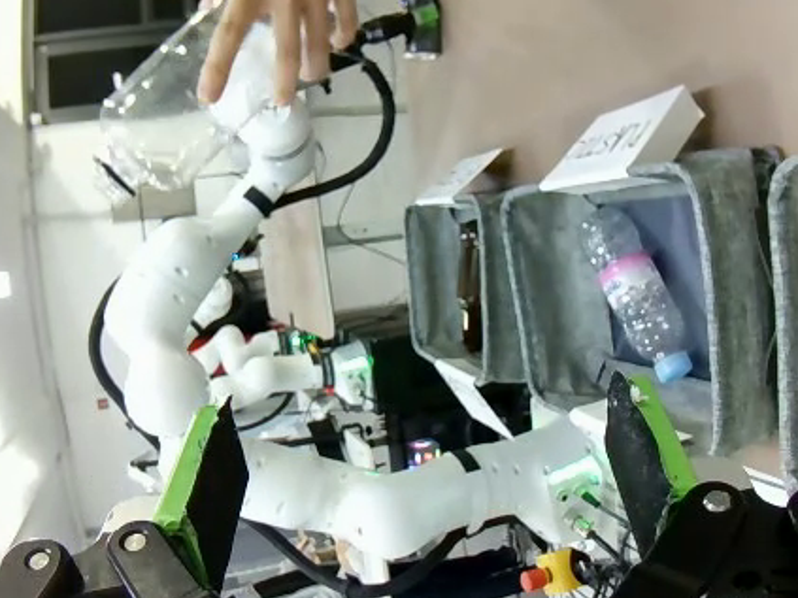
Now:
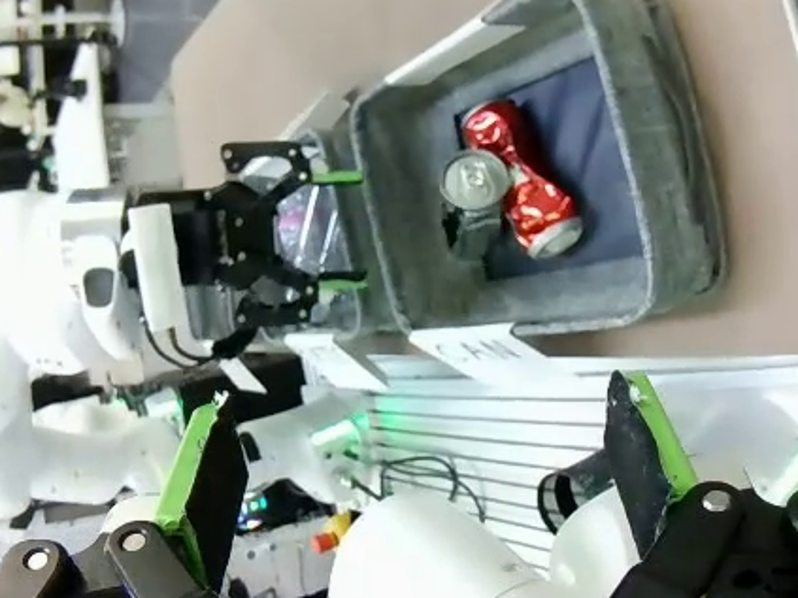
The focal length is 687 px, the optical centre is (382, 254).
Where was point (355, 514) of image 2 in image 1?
[578, 554]
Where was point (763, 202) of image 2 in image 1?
out of view
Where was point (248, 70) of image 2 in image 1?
[495, 2]
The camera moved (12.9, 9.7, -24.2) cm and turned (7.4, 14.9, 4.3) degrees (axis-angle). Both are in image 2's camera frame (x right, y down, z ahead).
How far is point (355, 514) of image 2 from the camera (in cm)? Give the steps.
Match in image 1: (578, 554)
Lens distortion: too large to triangulate
Depth: about 116.5 cm
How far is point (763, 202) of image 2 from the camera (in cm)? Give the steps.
Match in image 1: out of view, so can't triangulate
Depth: about 39.7 cm
